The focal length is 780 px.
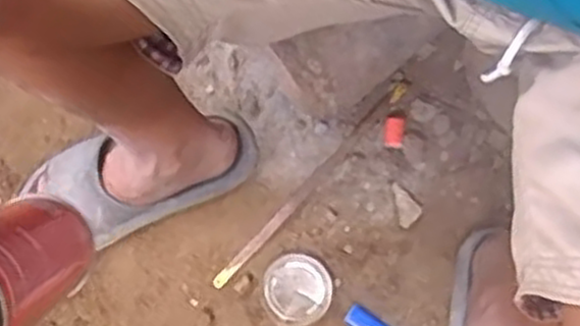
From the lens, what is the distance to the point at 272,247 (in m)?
0.864

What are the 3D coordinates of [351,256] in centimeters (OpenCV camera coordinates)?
(6.7, 10.3, 86.1)

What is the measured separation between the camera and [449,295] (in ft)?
2.784

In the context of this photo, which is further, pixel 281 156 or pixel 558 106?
pixel 281 156

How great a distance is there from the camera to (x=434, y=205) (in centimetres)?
86.6

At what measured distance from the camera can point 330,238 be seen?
2.838 ft

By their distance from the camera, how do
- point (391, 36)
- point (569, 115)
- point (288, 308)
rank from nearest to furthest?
point (569, 115), point (391, 36), point (288, 308)

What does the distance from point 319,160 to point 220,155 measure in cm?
11.4

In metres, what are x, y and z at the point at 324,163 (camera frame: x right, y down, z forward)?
(0.039, 0.001, 0.871)

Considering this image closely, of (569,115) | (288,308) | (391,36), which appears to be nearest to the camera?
(569,115)

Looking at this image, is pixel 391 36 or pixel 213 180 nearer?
pixel 391 36

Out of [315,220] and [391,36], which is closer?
[391,36]

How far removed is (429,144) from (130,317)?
1.256ft

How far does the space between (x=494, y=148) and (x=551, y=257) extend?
408 millimetres

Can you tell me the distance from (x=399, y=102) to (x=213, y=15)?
0.398 metres

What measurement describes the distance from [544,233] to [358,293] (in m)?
0.389

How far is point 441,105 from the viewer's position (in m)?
0.878

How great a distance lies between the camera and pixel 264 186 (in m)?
0.877

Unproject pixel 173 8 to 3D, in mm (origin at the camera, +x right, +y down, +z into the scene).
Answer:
(-71, -94, 480)

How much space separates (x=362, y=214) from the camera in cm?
86.7

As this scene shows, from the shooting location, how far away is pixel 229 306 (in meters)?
0.860

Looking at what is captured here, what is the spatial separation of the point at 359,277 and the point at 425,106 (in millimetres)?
204

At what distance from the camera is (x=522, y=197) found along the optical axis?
52.5 cm
